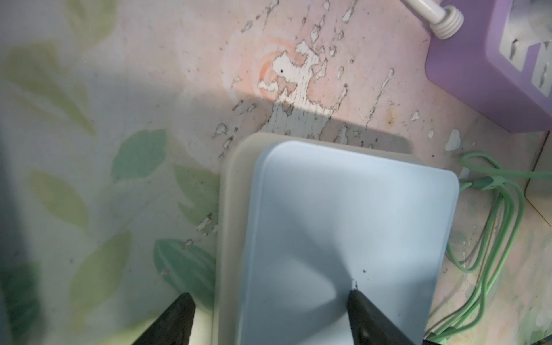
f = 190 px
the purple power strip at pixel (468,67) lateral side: right
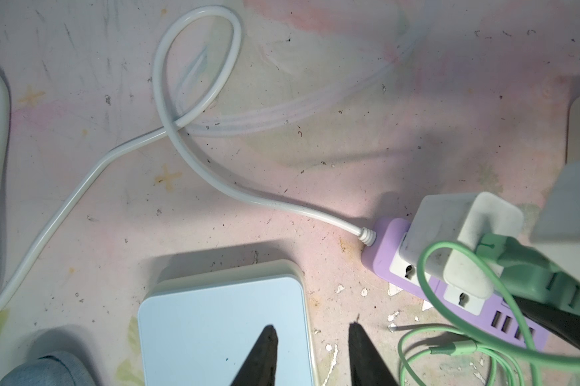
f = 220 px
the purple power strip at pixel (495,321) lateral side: right
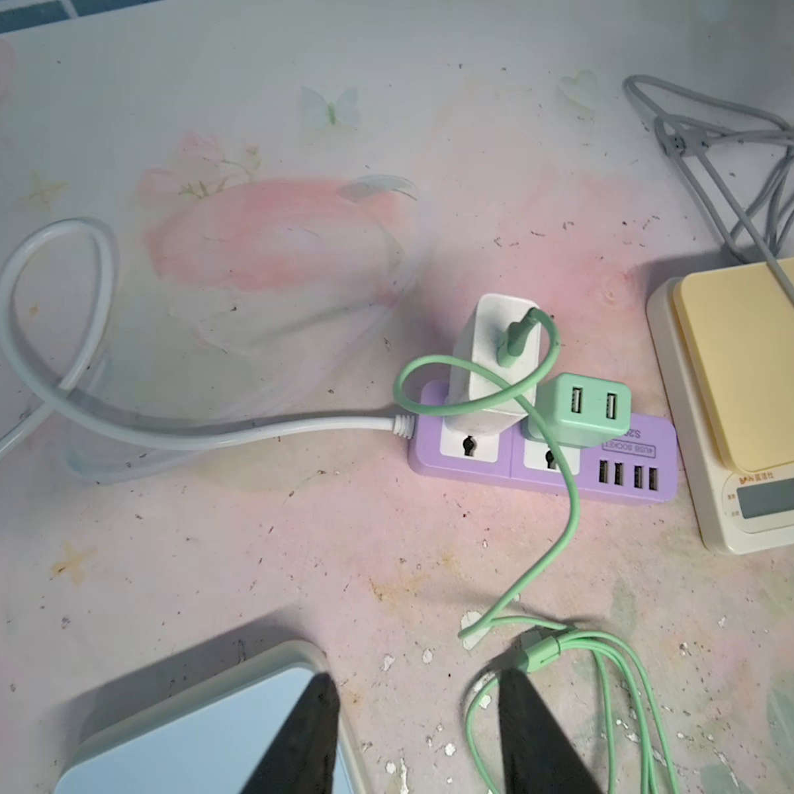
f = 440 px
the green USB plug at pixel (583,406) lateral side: right
